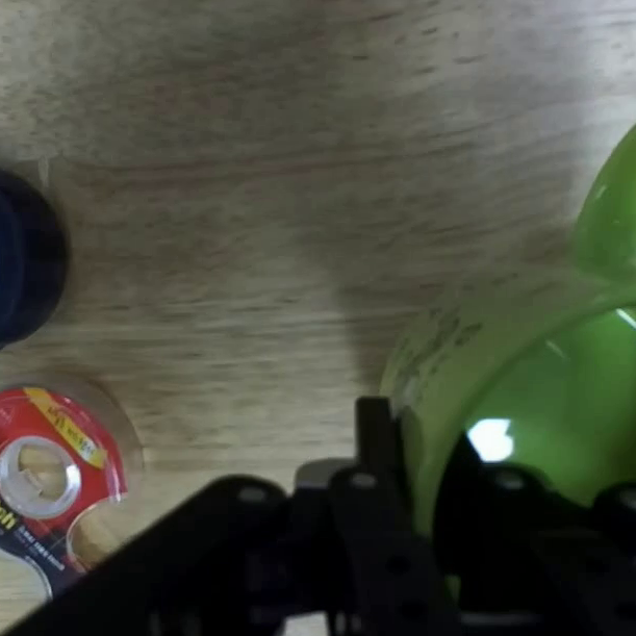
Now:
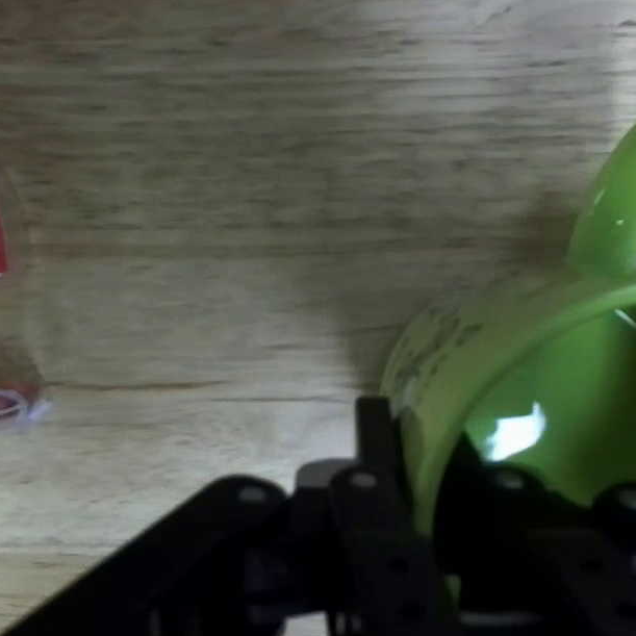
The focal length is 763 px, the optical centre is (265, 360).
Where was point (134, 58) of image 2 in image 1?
[221, 315]
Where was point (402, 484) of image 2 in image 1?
on the gripper
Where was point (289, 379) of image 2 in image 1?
hidden
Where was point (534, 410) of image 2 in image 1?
hidden
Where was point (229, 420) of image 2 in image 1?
hidden
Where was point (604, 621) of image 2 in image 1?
on the gripper
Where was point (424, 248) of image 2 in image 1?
hidden
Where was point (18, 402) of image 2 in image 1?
hidden
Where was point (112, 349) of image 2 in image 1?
hidden
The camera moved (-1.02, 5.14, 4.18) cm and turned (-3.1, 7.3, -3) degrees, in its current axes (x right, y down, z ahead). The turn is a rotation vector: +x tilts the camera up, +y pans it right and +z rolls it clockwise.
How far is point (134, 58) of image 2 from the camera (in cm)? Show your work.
Match in image 1: (221, 315)
Lens distortion: small
Corrected for the turn = (221, 315) rotated by (3.1, -7.3, 3) degrees = (125, 267)
Parallax in y = 267 - 58 = 209 px
Pixels from centre = 267 - 360 = -93 px
Depth = (focal length × move down - pixels from centre × move ahead) / parallax = (763 × 5.14 - (-93) × 4.18) / 209 = (3921.82 - (-388.74)) / 209 = 4310.56 / 209 = 20.6 cm
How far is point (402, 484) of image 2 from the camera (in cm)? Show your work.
Match in image 1: it moves with the camera, so can't triangulate
Depth ≈ 13.4 cm
